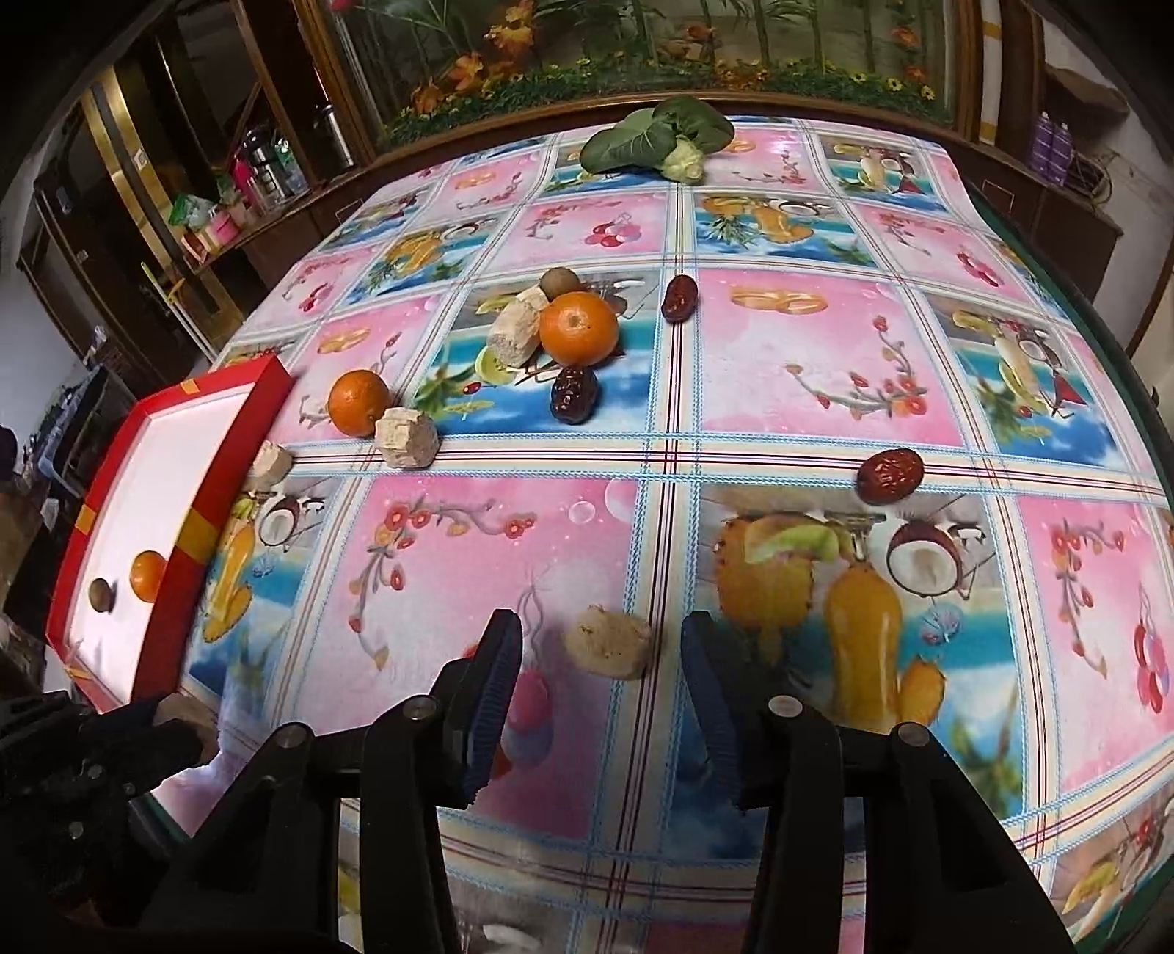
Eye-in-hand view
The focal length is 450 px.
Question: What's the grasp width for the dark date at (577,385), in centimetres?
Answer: 2.0

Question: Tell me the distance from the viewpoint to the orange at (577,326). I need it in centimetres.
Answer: 18.5

